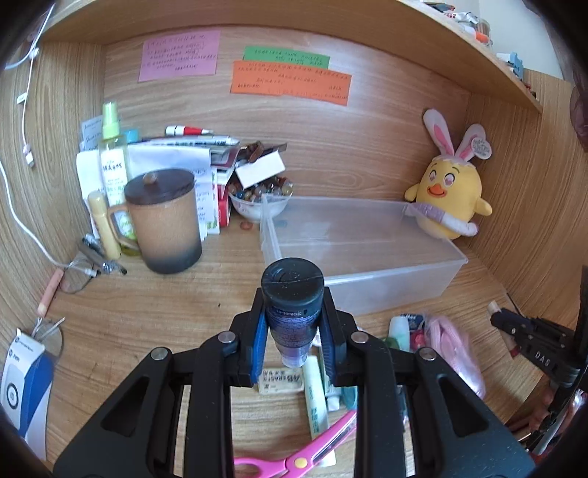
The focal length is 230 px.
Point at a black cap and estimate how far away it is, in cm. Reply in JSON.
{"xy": [293, 284], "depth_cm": 9.2}
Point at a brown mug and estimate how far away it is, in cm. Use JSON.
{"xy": [160, 204], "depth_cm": 20.3}
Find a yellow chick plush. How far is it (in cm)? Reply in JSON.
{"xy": [448, 195], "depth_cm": 35.4}
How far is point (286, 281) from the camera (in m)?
0.094
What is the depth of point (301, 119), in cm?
36.8
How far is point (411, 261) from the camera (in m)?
0.340
